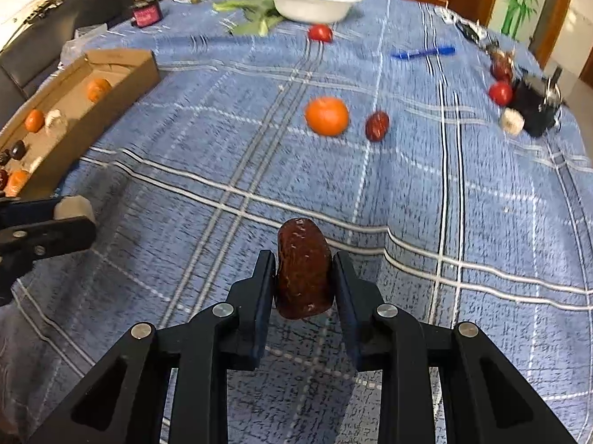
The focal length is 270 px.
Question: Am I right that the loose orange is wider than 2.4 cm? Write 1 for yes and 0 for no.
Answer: 1

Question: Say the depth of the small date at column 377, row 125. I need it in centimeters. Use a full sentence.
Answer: The range from the camera to the small date at column 377, row 125 is 20.3 cm.

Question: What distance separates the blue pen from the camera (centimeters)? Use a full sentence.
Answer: From the viewpoint of this photo, the blue pen is 30.4 cm away.

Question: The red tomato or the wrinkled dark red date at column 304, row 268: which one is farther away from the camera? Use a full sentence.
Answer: Seen from the camera, of the red tomato and the wrinkled dark red date at column 304, row 268 the further one is the red tomato.

